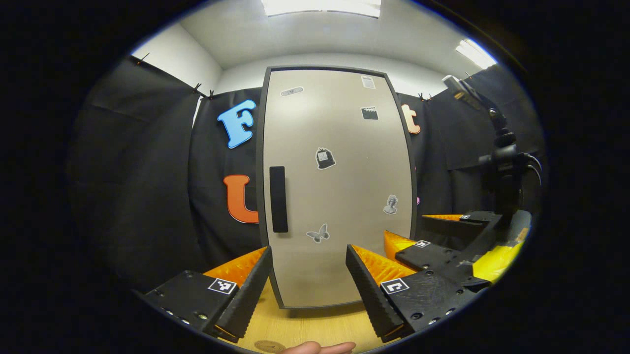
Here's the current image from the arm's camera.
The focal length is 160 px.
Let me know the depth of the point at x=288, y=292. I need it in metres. 0.300 m
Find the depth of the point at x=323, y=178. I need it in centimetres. 33.1 cm
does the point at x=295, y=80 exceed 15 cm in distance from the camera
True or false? true
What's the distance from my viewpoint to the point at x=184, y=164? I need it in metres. 0.663 m
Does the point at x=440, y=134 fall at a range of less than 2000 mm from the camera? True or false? true
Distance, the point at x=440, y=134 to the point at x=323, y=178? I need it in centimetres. 121.2 cm
